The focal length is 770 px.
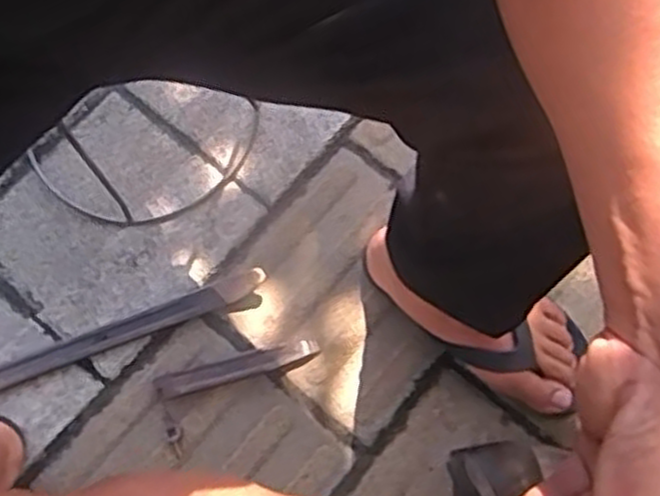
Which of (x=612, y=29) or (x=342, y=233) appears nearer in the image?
(x=612, y=29)

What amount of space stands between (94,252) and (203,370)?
180 mm

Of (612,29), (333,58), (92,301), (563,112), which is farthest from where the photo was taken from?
(92,301)

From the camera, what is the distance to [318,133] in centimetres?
88.0

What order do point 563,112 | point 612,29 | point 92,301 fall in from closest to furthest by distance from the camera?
point 612,29, point 563,112, point 92,301

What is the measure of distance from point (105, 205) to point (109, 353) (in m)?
0.165

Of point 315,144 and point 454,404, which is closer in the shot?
point 454,404

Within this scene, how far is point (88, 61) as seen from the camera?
51.4cm

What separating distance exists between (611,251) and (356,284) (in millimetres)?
528

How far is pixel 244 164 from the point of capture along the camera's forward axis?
0.874 meters

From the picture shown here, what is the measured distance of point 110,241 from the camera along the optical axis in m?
0.853

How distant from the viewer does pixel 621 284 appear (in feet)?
0.974

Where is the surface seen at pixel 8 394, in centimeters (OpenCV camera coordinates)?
(-32.6, 14.8, 79.7)

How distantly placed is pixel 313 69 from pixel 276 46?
0.030 m

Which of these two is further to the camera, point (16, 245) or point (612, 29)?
point (16, 245)

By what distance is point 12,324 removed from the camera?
829 millimetres

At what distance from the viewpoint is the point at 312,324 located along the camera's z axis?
81.1 centimetres

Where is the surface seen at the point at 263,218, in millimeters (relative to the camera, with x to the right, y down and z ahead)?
(-73, -32, 854)

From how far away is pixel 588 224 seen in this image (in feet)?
1.025

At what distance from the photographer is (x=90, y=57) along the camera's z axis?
514 mm

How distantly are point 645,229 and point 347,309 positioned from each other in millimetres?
542

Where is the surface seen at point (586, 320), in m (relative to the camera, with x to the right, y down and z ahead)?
(0.264, 0.074, 0.783)

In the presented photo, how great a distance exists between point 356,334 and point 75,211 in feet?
1.115
